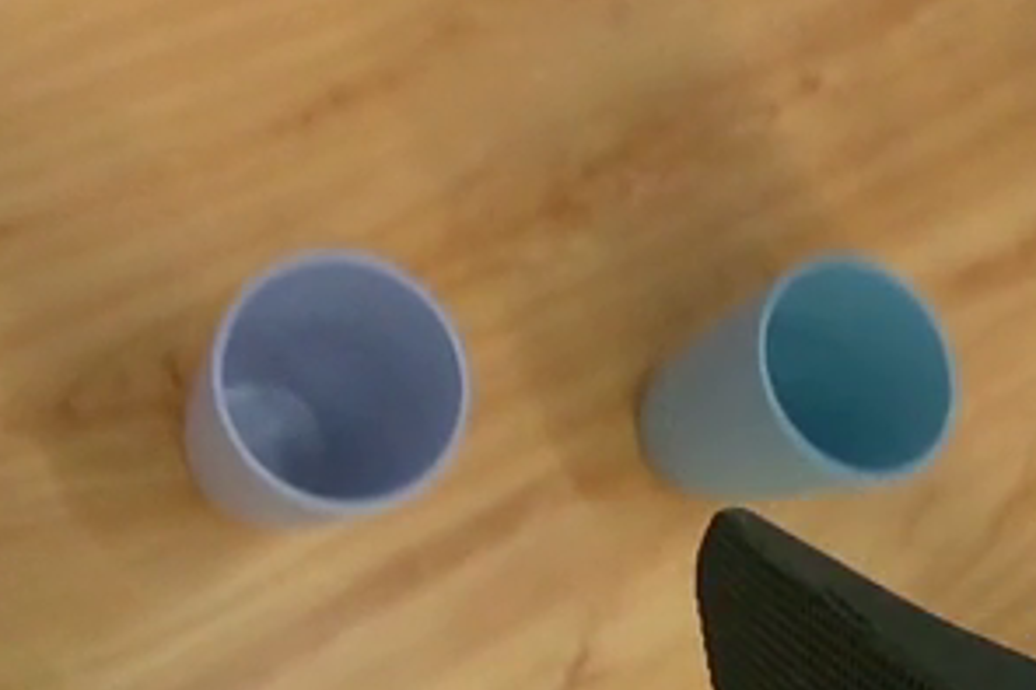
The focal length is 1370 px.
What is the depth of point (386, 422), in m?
0.451
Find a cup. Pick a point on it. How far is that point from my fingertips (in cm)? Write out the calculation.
Where the fingertips would meet: at (310, 531), depth ≈ 14.9 cm
Cup: at (334, 387), depth ≈ 47.7 cm
Forward = object depth - fingertip depth = 47.7 - 14.9 = 32.8 cm
Right of the fingertips ≈ 0.6 cm
Down from the fingertips ≈ -0.5 cm
Total distance = √(forward² + right² + down²) = √(32.8² + 0.6² + (-0.5)²) = 32.8 cm
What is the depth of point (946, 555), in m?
0.569
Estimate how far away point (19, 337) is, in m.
0.483
